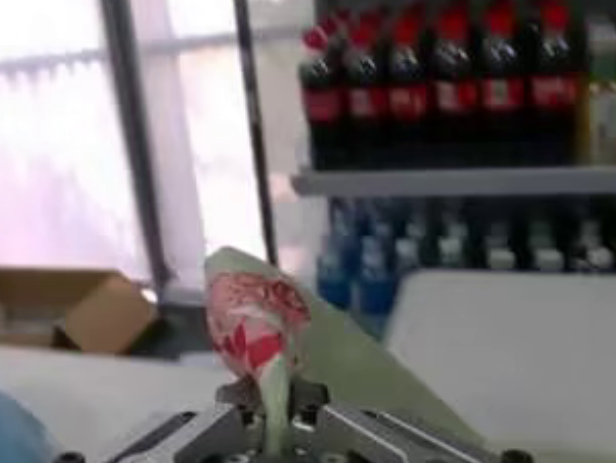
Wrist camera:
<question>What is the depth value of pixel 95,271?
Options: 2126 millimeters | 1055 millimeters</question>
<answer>2126 millimeters</answer>
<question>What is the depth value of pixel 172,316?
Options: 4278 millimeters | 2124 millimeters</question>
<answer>2124 millimeters</answer>
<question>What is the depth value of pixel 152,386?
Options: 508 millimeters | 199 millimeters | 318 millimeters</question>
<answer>508 millimeters</answer>
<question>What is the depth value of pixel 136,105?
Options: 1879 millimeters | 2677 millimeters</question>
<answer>1879 millimeters</answer>
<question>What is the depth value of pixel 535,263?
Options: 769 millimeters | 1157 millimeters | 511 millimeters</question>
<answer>1157 millimeters</answer>
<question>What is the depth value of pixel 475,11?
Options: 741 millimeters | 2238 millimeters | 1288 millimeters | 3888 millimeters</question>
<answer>1288 millimeters</answer>
